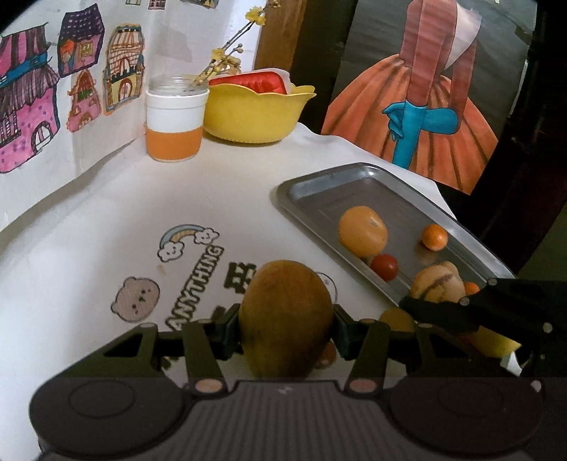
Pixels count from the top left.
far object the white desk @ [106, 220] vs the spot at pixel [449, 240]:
the spot at pixel [449, 240]
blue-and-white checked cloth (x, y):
blue-and-white checked cloth not visible
